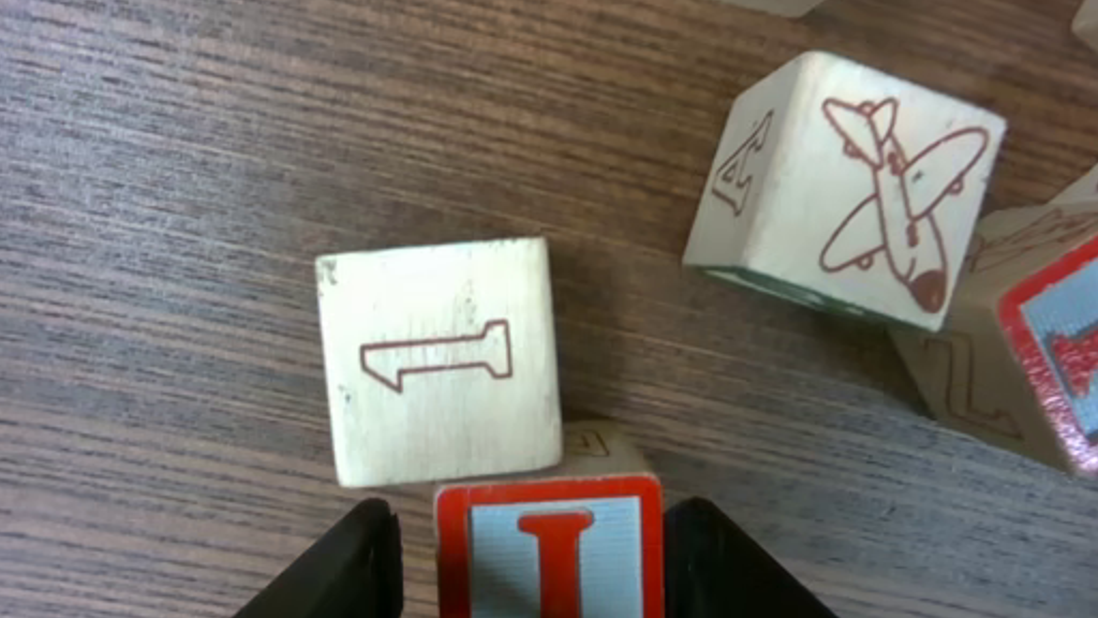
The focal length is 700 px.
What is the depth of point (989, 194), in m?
0.125
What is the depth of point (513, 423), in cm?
9.2
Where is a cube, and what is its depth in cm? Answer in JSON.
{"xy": [852, 166], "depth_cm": 9.3}
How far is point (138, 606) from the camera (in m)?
0.120
